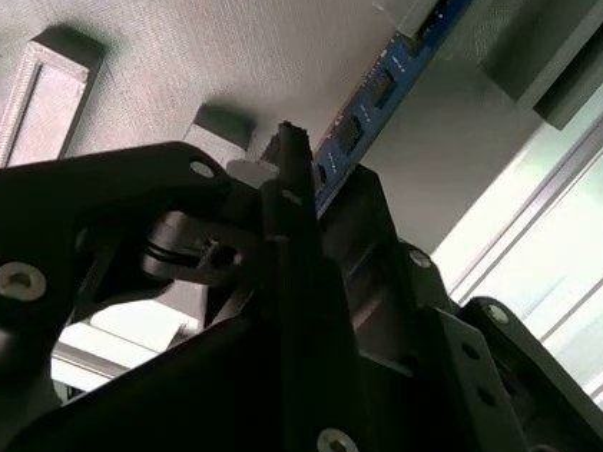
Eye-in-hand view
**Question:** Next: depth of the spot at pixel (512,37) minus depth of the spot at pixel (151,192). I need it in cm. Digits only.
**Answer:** 5.8

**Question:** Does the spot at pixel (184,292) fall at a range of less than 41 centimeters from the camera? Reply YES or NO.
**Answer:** YES

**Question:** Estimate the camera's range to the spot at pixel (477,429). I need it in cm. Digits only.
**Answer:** 7.9

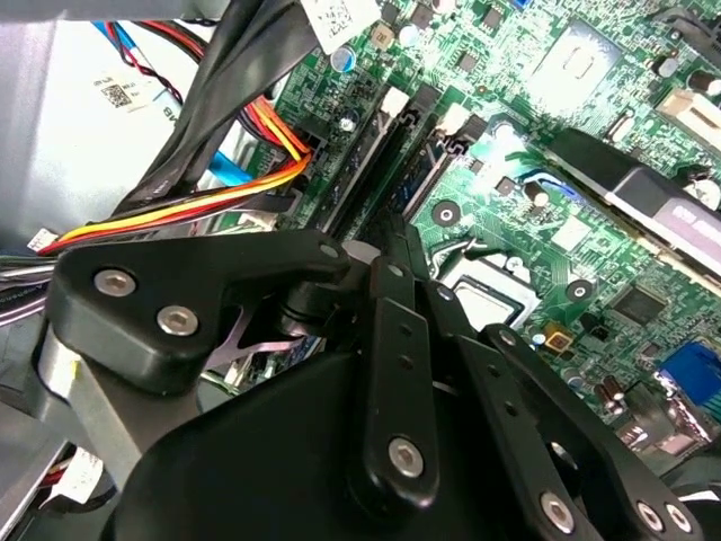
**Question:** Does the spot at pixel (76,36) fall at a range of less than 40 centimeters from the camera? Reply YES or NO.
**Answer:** YES

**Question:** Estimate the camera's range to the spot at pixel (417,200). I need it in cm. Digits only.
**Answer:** 17.6

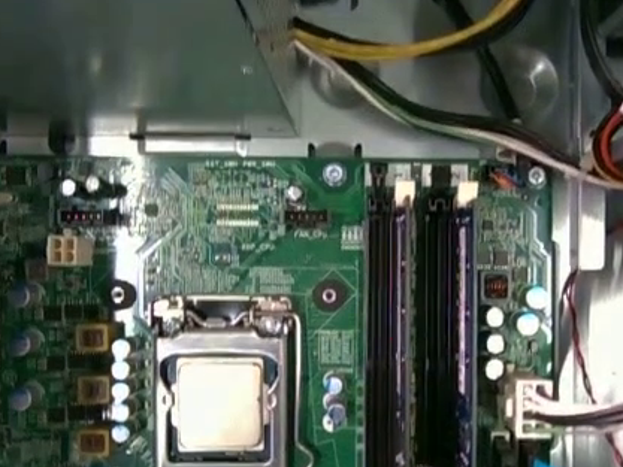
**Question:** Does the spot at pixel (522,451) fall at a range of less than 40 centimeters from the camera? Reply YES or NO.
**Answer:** YES

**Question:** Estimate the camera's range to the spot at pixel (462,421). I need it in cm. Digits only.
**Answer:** 18.6

